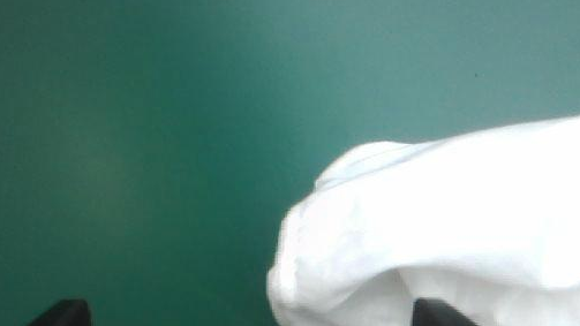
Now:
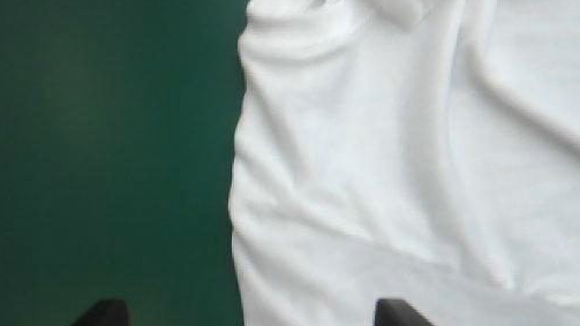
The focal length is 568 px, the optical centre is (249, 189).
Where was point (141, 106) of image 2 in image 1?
out of view
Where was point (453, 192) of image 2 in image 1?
out of view
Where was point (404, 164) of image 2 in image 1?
out of view
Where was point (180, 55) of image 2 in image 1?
out of view
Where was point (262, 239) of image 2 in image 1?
out of view
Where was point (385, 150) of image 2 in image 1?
out of view
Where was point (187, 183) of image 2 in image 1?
out of view
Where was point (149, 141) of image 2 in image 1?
out of view
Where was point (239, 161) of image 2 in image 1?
out of view
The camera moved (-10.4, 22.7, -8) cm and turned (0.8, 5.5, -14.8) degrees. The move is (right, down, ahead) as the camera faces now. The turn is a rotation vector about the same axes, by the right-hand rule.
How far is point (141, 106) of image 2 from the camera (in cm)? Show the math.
In image 1: out of view, so can't triangulate
Estimated depth ≈ 34.7 cm
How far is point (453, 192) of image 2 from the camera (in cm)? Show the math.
In image 1: out of view, so can't triangulate
Estimated depth ≈ 29.7 cm
